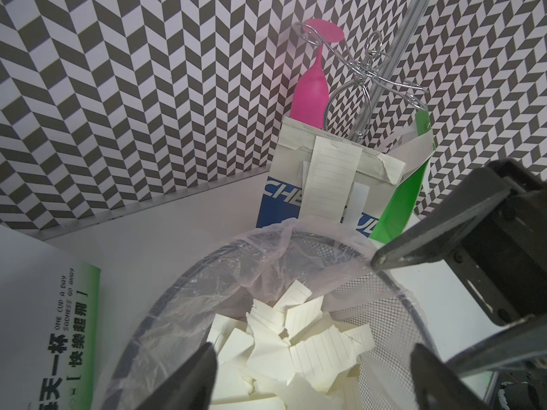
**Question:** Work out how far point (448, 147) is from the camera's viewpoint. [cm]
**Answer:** 61.5 cm

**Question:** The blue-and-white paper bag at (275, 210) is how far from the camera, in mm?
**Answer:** 383 mm

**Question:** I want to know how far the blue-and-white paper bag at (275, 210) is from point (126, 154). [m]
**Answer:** 0.289 m

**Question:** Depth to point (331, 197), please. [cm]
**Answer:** 35.0 cm

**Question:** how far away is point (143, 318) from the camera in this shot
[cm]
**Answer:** 15.5 cm

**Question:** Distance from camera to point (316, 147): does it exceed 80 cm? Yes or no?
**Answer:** no

